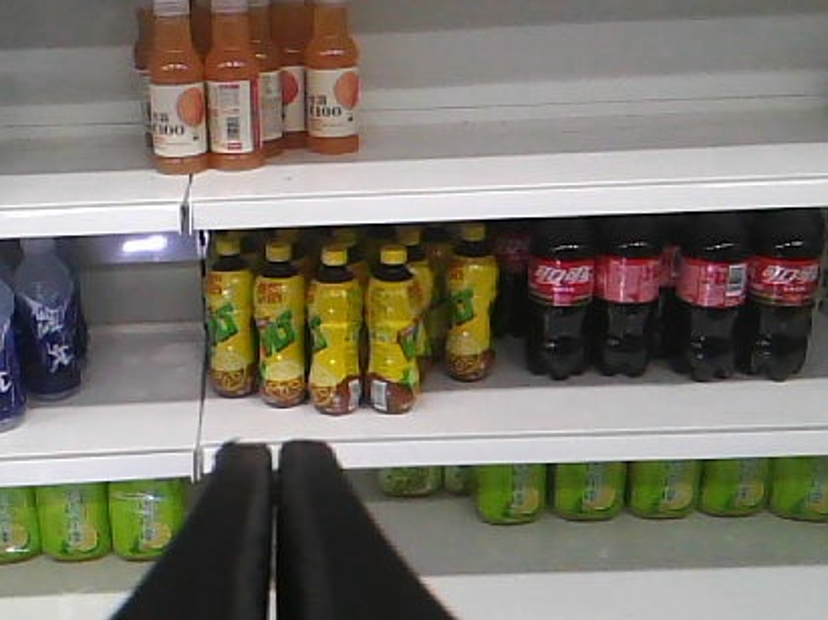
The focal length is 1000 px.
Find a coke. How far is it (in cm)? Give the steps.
Pixel: (784, 268)
Edge pixels: (749, 287), (814, 298)
Apparent span = √((814 - 749)² + (298 - 287)²) = 66 px
Physical span ≈ 7.7 cm
Depth = focal length × physical span / apparent span = 1000 × 7.7 / 66 = 116.7 cm
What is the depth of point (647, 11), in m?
1.313
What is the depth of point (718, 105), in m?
1.342
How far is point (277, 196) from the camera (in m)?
1.047
